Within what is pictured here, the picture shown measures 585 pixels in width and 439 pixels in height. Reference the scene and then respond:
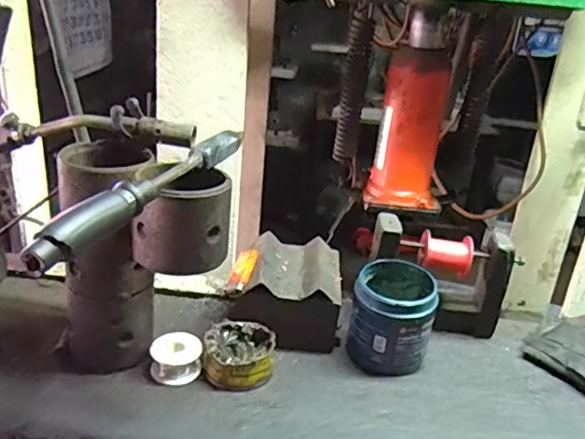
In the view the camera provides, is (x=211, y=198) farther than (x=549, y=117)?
No

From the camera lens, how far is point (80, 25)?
246.0 cm

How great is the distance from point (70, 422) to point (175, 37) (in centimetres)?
51.0

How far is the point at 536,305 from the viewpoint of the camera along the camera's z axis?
4.025 ft

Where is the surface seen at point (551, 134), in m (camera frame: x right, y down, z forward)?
(0.503, -0.164, 1.075)

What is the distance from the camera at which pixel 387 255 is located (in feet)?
2.176

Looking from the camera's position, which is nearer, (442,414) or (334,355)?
(442,414)

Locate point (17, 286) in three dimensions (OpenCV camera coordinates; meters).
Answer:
(-0.359, 0.087, 0.722)

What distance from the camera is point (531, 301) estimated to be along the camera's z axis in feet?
4.034

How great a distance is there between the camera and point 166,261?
500 mm

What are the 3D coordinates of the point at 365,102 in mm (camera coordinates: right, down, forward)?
(124, -200, 950)

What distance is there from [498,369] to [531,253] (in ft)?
1.937

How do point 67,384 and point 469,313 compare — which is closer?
point 67,384

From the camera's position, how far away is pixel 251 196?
1.171m

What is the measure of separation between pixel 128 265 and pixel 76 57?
2.207 metres

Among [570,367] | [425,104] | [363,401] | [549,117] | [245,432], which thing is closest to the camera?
[245,432]

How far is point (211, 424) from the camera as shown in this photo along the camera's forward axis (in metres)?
0.543

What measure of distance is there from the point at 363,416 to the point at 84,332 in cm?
30.0

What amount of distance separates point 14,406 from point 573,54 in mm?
1035

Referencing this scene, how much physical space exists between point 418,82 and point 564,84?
1.155 ft

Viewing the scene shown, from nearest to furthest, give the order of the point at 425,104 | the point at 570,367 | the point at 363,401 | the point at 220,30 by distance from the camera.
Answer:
the point at 363,401 → the point at 570,367 → the point at 220,30 → the point at 425,104

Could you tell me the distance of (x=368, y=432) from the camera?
21.67 inches

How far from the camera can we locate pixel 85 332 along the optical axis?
57.1cm
